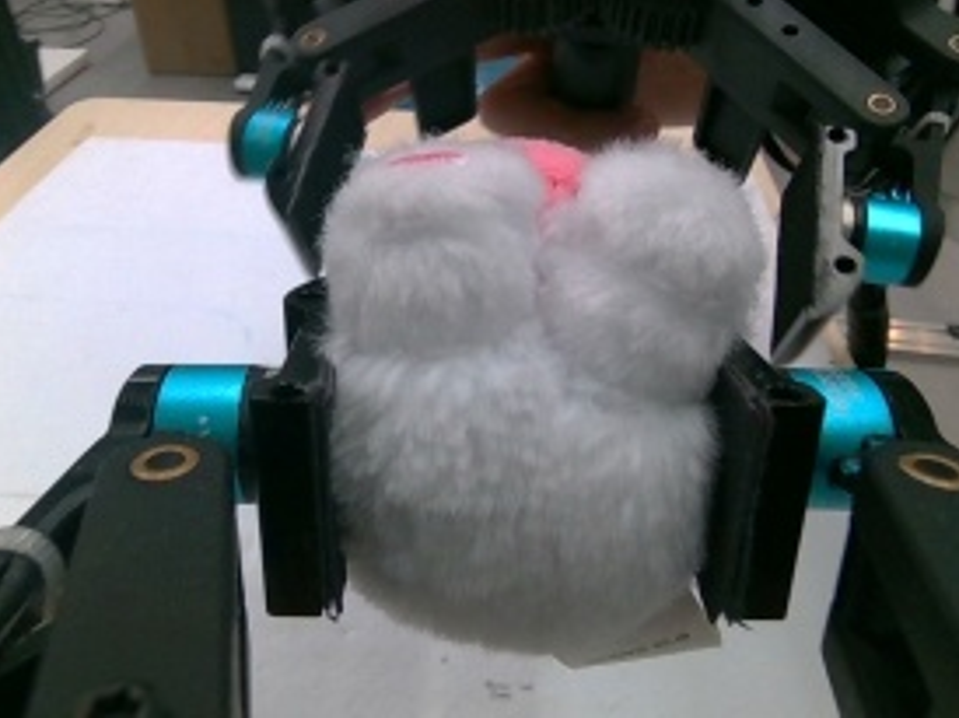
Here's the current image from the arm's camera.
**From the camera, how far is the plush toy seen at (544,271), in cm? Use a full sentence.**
The depth of the plush toy seen at (544,271) is 8.1 cm.

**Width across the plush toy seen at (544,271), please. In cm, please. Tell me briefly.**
The plush toy seen at (544,271) measures 3.9 cm across.

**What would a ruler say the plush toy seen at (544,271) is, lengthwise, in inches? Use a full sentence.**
In the real world, the longest dimension of the plush toy seen at (544,271) is about 2.3 in.

